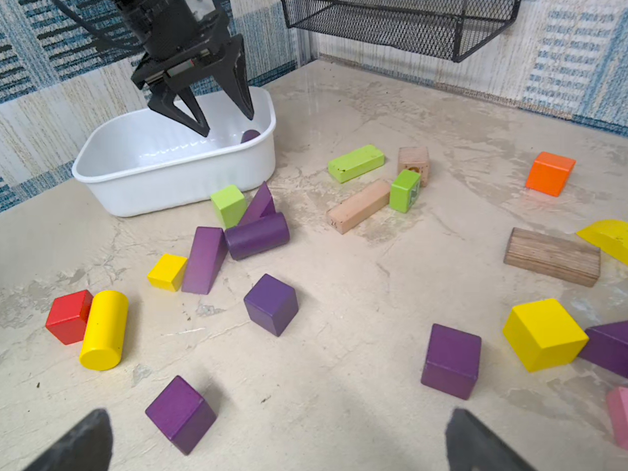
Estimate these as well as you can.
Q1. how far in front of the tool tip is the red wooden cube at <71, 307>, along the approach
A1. 178 mm.

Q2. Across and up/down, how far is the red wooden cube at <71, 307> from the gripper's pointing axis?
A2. 184 mm left and 94 mm down.

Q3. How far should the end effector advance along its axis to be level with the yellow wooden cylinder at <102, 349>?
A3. 139 mm.

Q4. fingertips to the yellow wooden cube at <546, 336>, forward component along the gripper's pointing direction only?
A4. 104 mm.

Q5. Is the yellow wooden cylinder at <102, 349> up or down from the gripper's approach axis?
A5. Down.

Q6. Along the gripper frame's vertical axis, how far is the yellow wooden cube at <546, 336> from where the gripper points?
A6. 58 mm down.

